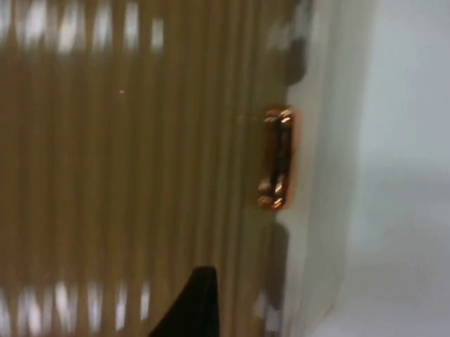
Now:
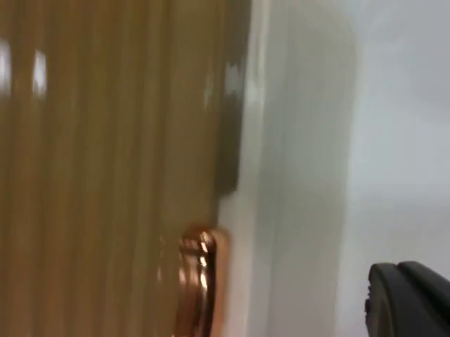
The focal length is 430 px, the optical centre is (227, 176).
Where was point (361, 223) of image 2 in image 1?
[369, 127]
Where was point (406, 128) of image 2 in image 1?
[409, 40]
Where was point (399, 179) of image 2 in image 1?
[403, 85]
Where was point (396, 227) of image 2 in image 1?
[399, 126]
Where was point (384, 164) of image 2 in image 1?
[390, 73]
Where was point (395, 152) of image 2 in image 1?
[399, 61]
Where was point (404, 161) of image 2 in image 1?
[407, 69]
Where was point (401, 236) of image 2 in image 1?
[404, 134]
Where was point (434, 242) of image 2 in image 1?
[432, 136]
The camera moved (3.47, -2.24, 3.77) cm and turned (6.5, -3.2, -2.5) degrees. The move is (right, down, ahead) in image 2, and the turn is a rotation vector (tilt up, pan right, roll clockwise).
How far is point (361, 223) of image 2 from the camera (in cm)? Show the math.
Same point in image 1: (369, 127)
Lens distortion: small
With the camera's turn undone = (369, 127) rotated by (-6.5, 3.2, 2.5) degrees = (396, 182)
Disparity in y = 182 - 223 = -41 px
Pixels from centre = 182 - 176 = 6 px
Depth = (focal length × move down - pixels from centre × move ahead) / disparity = (430 × (-2.24) - 6 × 3.77) / (-41) = (-963.2 - 22.62) / (-41) = -985.82 / (-41) = 24.0 cm
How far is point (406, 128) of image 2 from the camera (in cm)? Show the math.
Same point in image 1: (409, 40)
Lens distortion: small
With the camera's turn undone = (409, 40) rotated by (-6.5, 3.2, 2.5) degrees = (437, 98)
Disparity in x = 437 - 406 = 31 px
Pixels from centre = 437 - 227 = 210 px
Depth = (focal length × move right - pixels from centre × move ahead) / disparity = (430 × 3.47 - 210 × 3.77) / 31 = (1492.1 - 791.7) / 31 = 700.4 / 31 = 22.6 cm
